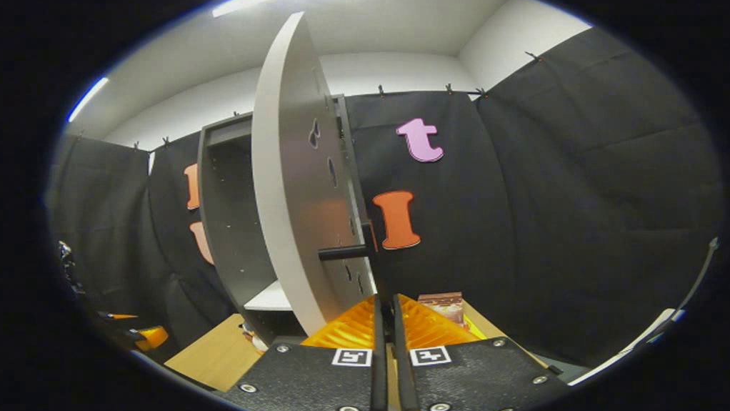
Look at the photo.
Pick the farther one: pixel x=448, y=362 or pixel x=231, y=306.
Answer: pixel x=231, y=306
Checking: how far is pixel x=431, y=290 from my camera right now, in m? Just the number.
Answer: 0.889
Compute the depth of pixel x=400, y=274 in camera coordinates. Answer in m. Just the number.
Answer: 0.890
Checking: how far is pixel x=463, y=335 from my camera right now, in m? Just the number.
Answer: 0.079
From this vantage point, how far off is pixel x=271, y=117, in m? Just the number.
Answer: 0.110
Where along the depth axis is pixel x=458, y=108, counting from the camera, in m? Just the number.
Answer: 0.891
